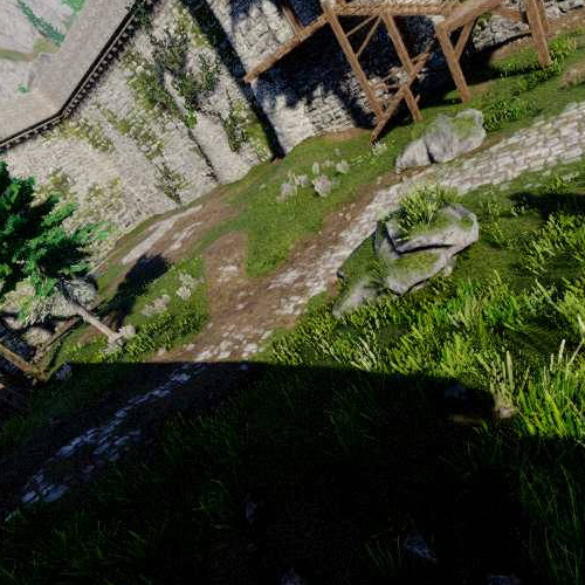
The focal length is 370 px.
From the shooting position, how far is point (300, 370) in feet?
27.1

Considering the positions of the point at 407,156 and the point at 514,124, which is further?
the point at 407,156

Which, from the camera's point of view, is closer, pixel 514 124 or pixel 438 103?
pixel 514 124

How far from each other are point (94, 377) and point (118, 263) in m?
21.8

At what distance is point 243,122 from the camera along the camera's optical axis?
2962 cm

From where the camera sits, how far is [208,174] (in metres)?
35.3

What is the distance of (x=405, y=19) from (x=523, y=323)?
59.3 ft

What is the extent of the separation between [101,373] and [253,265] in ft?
21.5

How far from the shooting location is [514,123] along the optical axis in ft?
39.2

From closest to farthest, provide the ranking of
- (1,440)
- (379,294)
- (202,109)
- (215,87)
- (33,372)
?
(379,294) < (1,440) < (33,372) < (215,87) < (202,109)

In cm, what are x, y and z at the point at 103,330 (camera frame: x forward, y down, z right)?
(1700, 163, -823)

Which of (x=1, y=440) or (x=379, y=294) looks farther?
(x=1, y=440)

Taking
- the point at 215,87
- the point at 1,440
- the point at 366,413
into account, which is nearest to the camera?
the point at 366,413

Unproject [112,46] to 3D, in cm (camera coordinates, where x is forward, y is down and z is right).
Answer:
(2961, -1947, -1410)

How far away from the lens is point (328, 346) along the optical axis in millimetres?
7742

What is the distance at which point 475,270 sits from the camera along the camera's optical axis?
806 centimetres

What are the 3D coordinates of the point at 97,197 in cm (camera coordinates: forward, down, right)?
(4050, -1017, -2051)

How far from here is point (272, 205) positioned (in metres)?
18.6

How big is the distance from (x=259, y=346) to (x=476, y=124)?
10443 mm

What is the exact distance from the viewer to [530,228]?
7.99 meters

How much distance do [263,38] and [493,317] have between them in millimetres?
22056

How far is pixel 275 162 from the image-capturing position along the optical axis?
2920 centimetres

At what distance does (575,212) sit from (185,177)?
3572 cm
